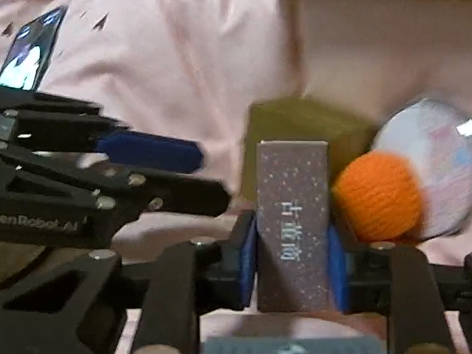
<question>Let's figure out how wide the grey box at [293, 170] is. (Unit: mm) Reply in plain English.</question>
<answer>Side to side, the width of the grey box at [293, 170] is about 20 mm.</answer>
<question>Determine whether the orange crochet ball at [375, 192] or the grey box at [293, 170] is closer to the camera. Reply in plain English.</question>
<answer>Of the orange crochet ball at [375, 192] and the grey box at [293, 170], the shallower in depth is the grey box.</answer>
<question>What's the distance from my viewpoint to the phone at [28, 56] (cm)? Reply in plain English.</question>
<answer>The phone at [28, 56] is at a depth of 33.7 cm.</answer>
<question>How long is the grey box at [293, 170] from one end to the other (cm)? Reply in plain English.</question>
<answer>In real life, the grey box at [293, 170] is about 4.9 cm long.</answer>
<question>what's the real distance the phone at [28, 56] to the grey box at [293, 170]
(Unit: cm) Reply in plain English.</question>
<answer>The distance of the phone at [28, 56] from the grey box at [293, 170] is about 30.7 cm.</answer>
